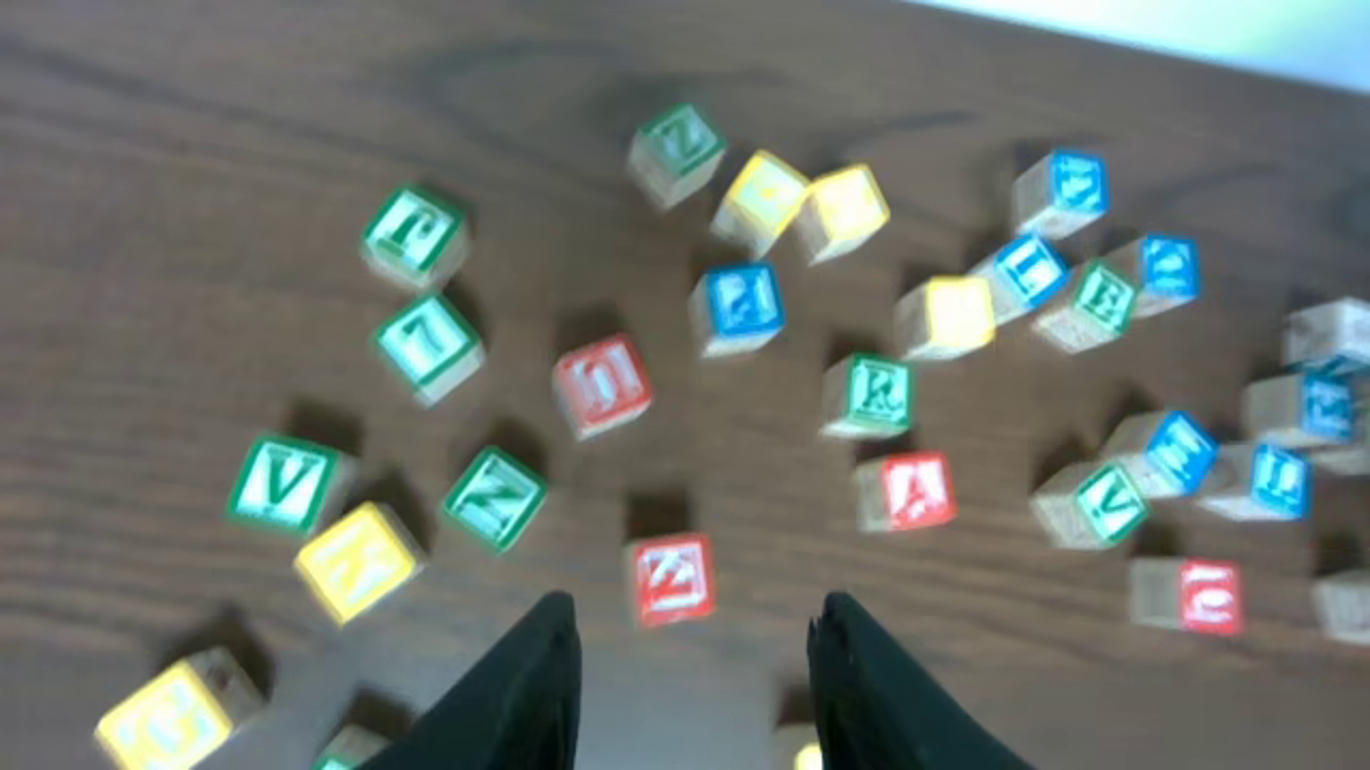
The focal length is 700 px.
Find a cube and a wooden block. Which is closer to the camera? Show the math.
Cube: pixel (677, 148), depth ≈ 30.6 cm
Wooden block: pixel (1062, 185), depth ≈ 34.3 cm
Comparison: 30.6 < 34.3
Answer: cube
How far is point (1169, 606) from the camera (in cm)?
31.6
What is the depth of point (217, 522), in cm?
26.8
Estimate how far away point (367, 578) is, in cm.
24.7
